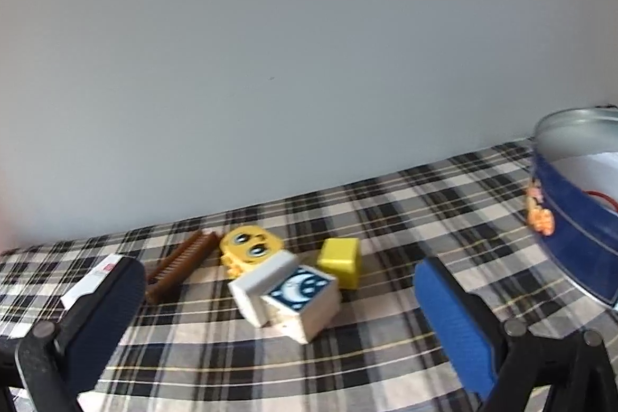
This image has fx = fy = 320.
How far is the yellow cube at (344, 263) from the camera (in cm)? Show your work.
Real span: about 3.2 cm
Opposite edges: (315, 263), (361, 263)
Span in the image = 361 - 315 = 46 px
Depth = focal length * real span / span in the image = 320 * 3.2 / 46 = 22.3 cm
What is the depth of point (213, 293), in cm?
25.0
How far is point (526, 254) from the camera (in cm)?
19.0
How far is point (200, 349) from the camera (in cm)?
19.5
